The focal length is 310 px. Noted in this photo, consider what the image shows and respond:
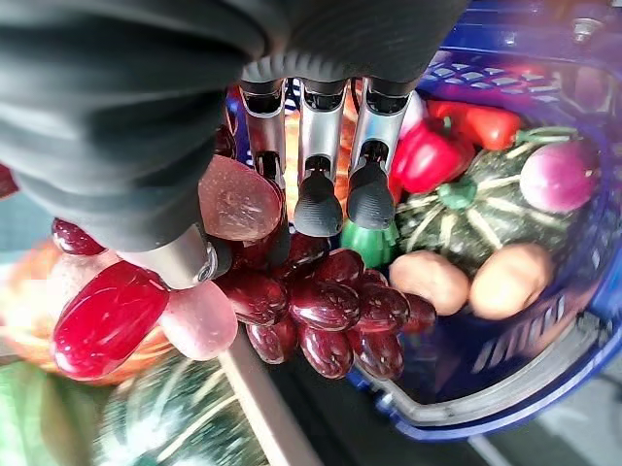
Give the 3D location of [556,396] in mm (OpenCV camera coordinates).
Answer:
(160, 91, 188)

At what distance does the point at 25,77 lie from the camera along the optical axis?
0.115 ft

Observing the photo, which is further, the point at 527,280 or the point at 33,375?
the point at 33,375

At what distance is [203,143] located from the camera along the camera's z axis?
0.197 feet

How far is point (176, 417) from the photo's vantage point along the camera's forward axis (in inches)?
11.48

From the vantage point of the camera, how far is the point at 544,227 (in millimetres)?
335

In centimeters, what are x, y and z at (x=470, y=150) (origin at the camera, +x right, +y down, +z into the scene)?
(20.0, -11.4, 35.4)

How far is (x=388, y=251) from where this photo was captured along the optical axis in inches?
16.55

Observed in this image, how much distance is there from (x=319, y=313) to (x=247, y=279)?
2.9 cm

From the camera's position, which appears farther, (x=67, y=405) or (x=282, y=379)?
(x=67, y=405)

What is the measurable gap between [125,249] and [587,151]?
39.8 cm

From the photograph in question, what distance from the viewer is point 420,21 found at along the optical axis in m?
0.067

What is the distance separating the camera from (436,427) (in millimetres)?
239

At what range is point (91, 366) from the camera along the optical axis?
0.241 ft

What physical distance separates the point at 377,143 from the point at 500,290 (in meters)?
0.282

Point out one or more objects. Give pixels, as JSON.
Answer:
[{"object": "red grapes", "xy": [330, 301]}]

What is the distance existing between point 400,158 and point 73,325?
0.368 meters

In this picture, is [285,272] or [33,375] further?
[33,375]
